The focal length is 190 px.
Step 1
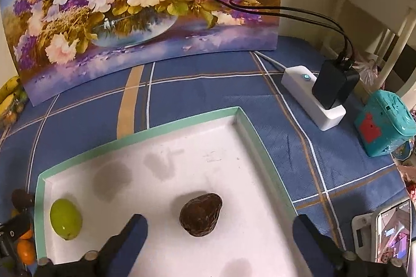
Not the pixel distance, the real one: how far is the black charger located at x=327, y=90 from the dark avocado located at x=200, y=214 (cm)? 21.3 centimeters
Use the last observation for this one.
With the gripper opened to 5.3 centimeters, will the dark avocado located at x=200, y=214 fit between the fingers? yep
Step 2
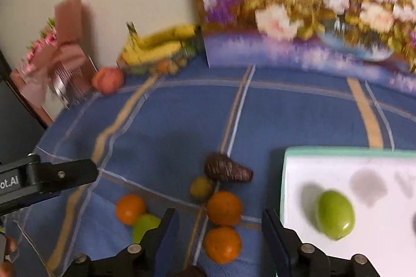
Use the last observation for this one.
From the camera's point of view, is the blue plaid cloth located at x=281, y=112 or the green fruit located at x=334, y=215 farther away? the blue plaid cloth
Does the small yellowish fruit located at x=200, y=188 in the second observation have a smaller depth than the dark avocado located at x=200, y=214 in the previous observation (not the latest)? nope
